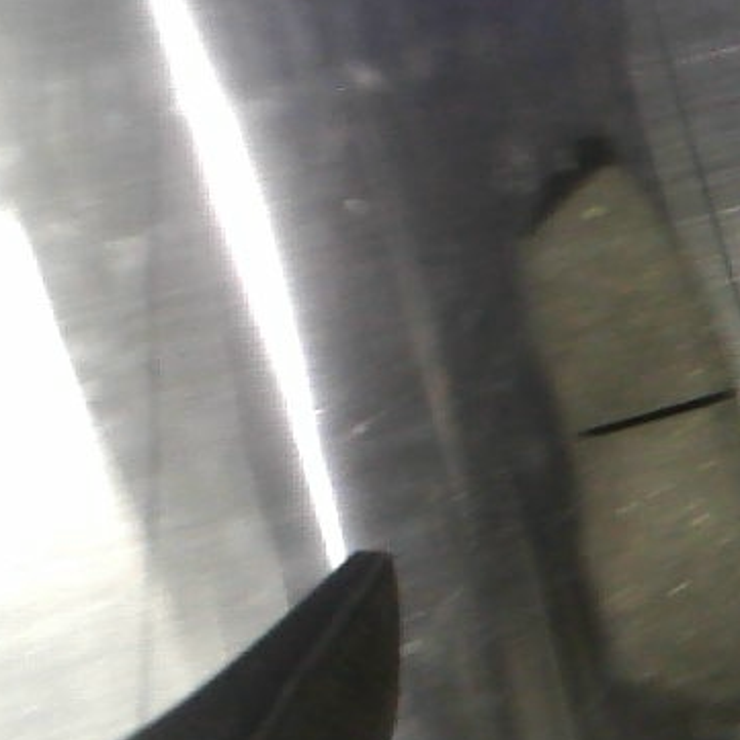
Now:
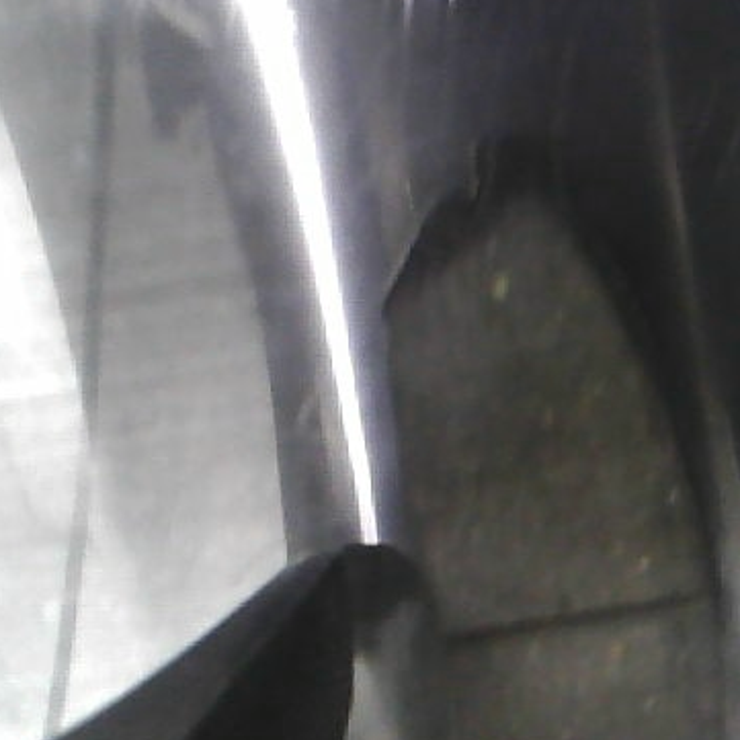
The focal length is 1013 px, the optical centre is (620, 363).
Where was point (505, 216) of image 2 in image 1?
[573, 184]
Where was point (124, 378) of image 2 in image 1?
[334, 318]
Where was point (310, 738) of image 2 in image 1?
on the gripper
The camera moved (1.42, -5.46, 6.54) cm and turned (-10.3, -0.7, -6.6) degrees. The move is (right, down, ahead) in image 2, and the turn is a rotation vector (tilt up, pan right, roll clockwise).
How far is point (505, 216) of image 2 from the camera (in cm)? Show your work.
Match in image 1: (573, 184)
Lens distortion: small
Without the rotation = (573, 184) rotated by (10.3, 0.7, 6.6) degrees = (616, -15)
Shift in y = -15 - 216 = -231 px
Pixels from centre = -15 - 363 = -378 px
Depth = (focal length · move down - pixels from centre · move ahead) / shift = (1013 · (-5.46) - (-378) · 6.54) / (-231) = (-5530.98 - (-2472.12)) / (-231) = -3058.86 / (-231) = 13.2 cm
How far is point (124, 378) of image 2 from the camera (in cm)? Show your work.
Match in image 1: (334, 318)
Lens distortion: small
Without the rotation = (334, 318) rotated by (10.3, 0.7, 6.6) degrees = (358, 100)
Shift in y = 100 - 378 = -278 px
Pixels from centre = 100 - 363 = -263 px
Depth = (focal length · move down - pixels from centre · move ahead) / shift = (1013 · (-5.46) - (-263) · 6.54) / (-278) = (-5530.98 - (-1720.02)) / (-278) = -3810.96 / (-278) = 13.7 cm
